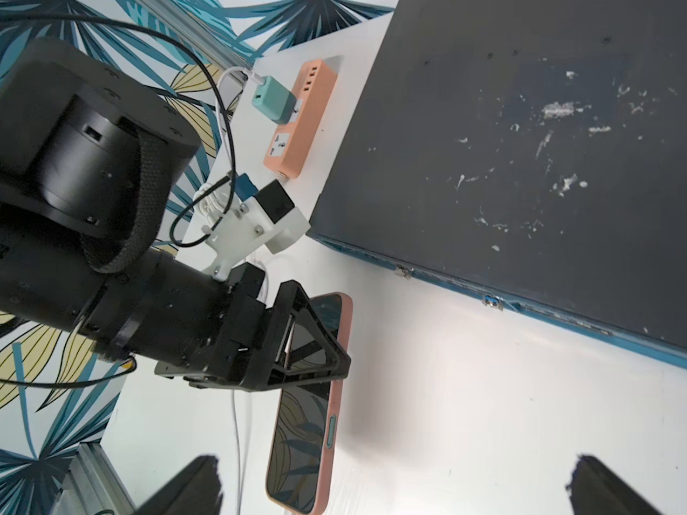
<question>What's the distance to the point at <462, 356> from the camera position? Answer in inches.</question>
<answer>Around 11.1 inches.</answer>
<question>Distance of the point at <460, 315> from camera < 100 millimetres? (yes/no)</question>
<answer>No.</answer>
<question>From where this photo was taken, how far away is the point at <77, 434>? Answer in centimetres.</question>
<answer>Around 71.6 centimetres.</answer>
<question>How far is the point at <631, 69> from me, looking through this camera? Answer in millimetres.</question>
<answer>Around 221 millimetres.</answer>
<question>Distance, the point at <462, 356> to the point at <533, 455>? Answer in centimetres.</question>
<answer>Around 8.1 centimetres.</answer>
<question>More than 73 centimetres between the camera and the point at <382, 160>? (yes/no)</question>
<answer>No.</answer>
